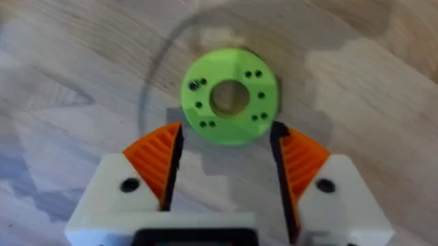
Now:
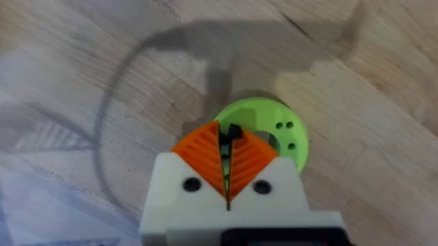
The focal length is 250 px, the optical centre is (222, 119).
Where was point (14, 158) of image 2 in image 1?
[27, 115]
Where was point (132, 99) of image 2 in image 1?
[115, 56]
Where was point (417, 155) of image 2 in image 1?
[402, 95]
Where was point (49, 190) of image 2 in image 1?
[58, 143]
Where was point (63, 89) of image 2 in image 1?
[57, 51]
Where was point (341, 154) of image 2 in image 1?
[319, 97]
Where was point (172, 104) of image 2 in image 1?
[150, 57]
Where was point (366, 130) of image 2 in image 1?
[343, 71]
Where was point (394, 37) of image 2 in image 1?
out of view
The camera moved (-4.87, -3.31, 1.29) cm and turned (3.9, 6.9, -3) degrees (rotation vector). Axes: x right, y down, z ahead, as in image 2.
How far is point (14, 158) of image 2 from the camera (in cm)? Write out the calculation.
In image 1: (27, 115)
Lens distortion: small
Without the rotation = (27, 115) rotated by (-3.9, -6.9, 3) degrees = (-27, 120)
Parallax in x = -27 - 14 = -41 px
Pixels from centre = -27 - 222 = -249 px
Depth = (focal length × move right - pixels from centre × move ahead) / parallax = (250 × (-4.87) - (-249) × 1.29) / (-41) = (-1217.5 - (-321.21)) / (-41) = -896.29 / (-41) = 21.9 cm
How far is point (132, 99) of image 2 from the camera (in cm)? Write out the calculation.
In image 1: (115, 56)
Lens distortion: small
Without the rotation = (115, 56) rotated by (-3.9, -6.9, 3) degrees = (83, 64)
Parallax in x = 83 - 132 = -49 px
Pixels from centre = 83 - 222 = -139 px
Depth = (focal length × move right - pixels from centre × move ahead) / parallax = (250 × (-4.87) - (-139) × 1.29) / (-49) = (-1217.5 - (-179.31)) / (-49) = -1038.19 / (-49) = 21.2 cm
